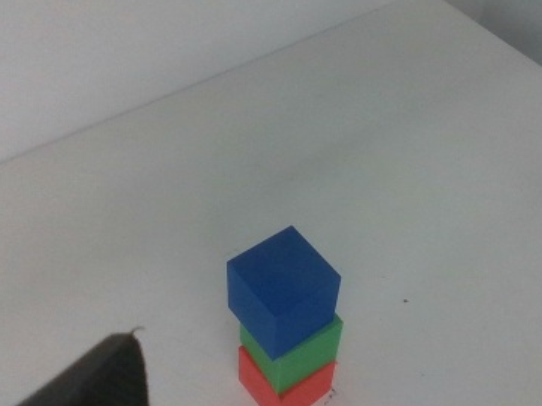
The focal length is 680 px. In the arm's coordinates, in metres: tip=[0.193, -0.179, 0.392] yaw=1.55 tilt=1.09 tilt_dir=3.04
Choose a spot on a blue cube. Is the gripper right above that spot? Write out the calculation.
Blue cube: pixel (284, 287)
Spot straight below the gripper: below the picture
Offset right in the picture ~ -0.002 m
Offset up in the picture ~ 0.173 m
Picture right, in the arm's axes = (cos(yaw), sin(yaw)) = (cos(1.55), sin(1.55)) = (0.021, 1.000)
Picture up, in the arm's axes = (-sin(yaw), cos(yaw)) = (-1.000, 0.021)
Move = offset right * picture right + offset up * picture up = -0.002 * (0.021, 1.000) + 0.173 * (-1.000, 0.021) = (-0.173, 0.002) m
New position = tip + move = (0.193, -0.179) + (-0.173, 0.002) = (0.020, -0.177) m
Length of the move = sqrt((-0.173)**2 + 0.002**2) = 0.173 m
Lined up (within 0.02 m)? 0.173 >= 0.02, so no
